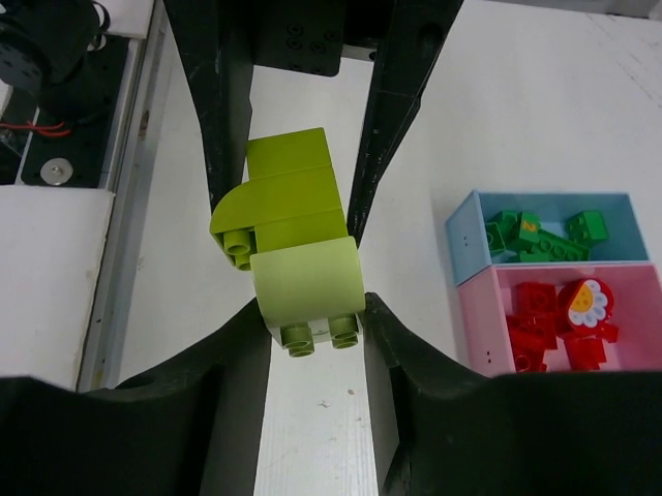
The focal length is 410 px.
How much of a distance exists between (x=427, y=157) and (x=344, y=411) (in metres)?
0.291

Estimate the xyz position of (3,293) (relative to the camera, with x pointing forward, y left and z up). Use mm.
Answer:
(366, 299, -39)

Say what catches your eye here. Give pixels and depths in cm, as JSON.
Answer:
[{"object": "pink bin", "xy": [481, 319], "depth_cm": 37.5}, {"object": "light blue bin", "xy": [465, 244], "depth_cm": 39.9}]

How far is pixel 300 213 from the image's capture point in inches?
5.77

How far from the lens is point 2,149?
0.418 metres

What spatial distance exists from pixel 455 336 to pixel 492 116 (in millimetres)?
282

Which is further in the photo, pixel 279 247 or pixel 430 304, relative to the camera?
pixel 430 304

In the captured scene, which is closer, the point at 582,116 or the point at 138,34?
the point at 138,34

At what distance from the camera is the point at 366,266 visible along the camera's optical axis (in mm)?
419

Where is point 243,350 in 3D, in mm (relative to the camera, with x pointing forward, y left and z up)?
(97, 21, -24)

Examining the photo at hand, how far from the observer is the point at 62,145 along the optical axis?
1.376 feet

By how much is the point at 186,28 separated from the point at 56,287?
34.1 centimetres

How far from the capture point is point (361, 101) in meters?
0.489

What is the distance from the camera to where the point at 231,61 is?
136 millimetres

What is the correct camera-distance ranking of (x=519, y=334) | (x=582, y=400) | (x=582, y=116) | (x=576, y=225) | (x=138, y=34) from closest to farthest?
(x=582, y=400) → (x=519, y=334) → (x=576, y=225) → (x=138, y=34) → (x=582, y=116)

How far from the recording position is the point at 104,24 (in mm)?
469

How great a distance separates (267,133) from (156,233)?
16.2 centimetres

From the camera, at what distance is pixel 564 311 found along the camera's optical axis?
1.289 ft
